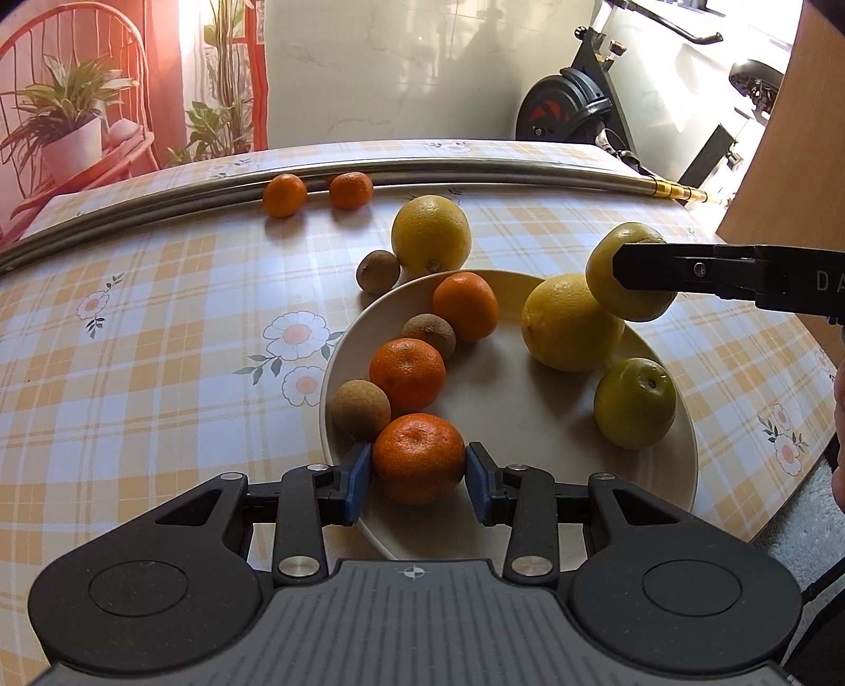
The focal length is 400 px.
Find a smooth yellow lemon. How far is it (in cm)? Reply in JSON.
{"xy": [568, 325], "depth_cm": 19.2}
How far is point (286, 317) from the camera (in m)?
0.235
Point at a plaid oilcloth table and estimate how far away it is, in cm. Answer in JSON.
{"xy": [159, 370], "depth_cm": 19.8}
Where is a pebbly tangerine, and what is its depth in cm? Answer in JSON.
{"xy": [419, 458], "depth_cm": 13.1}
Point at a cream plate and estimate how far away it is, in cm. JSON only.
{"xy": [682, 475], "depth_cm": 16.3}
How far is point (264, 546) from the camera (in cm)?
14.3
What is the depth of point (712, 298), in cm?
30.9
